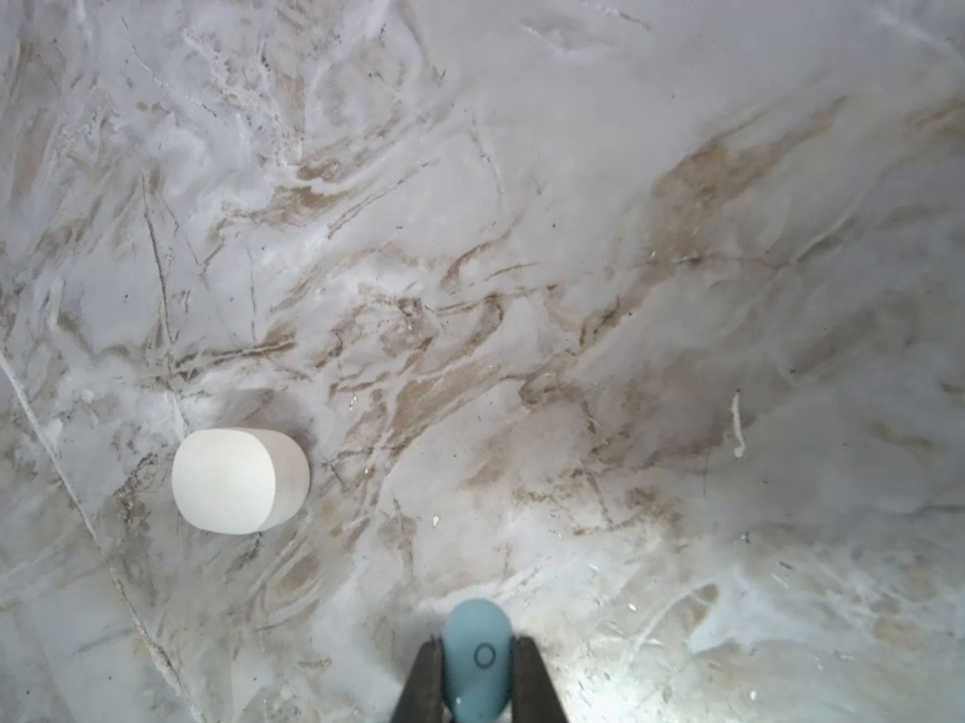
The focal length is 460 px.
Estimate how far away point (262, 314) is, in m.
0.215
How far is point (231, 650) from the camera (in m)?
0.218
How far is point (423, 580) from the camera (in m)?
0.182
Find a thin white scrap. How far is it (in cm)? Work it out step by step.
Pixel: (739, 451)
Edge pixels: (736, 391), (740, 457)
Span in the image = sqrt((740 - 736)^2 + (457 - 391)^2) = 66 px
Actual span: about 1.9 cm
Depth = focal length * actual span / span in the image = 460 * 1.9 / 66 = 13.2 cm
